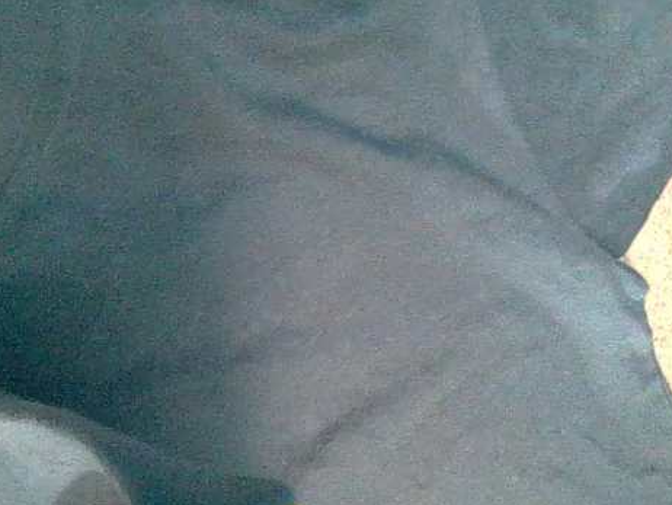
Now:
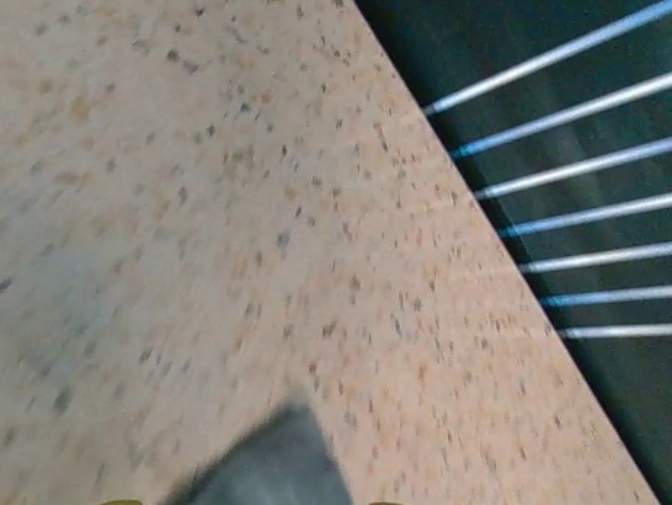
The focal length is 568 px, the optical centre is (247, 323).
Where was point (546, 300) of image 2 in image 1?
out of view
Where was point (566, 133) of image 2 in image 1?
out of view
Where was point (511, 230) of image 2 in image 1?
out of view
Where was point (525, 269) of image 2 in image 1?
out of view
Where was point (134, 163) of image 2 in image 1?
out of view
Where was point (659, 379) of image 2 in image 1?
out of view
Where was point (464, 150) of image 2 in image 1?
out of view
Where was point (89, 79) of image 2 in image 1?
out of view
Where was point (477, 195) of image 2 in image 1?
out of view
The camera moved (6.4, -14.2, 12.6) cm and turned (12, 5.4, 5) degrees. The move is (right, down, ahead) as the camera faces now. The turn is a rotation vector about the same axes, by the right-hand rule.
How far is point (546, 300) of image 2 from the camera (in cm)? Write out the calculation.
Match in image 1: out of view, so can't triangulate
Depth ~ 22.3 cm
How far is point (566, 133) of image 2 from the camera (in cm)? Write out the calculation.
Match in image 1: out of view, so can't triangulate
Depth ~ 17.0 cm
